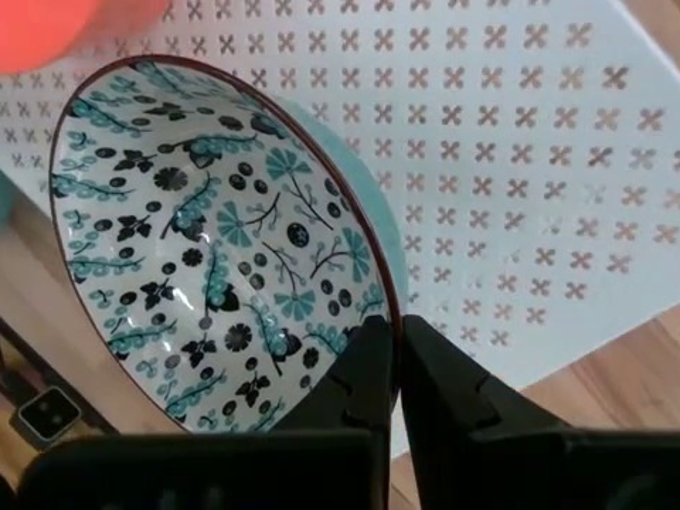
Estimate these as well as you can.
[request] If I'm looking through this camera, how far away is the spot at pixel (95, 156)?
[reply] 14.2 centimeters
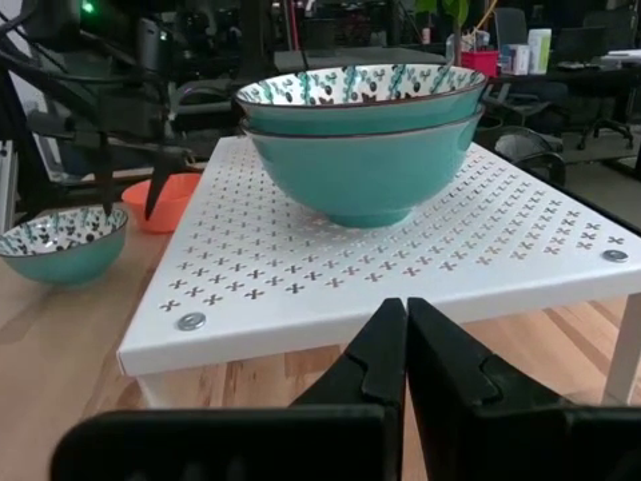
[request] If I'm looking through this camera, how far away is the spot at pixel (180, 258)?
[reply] 21.0 centimeters
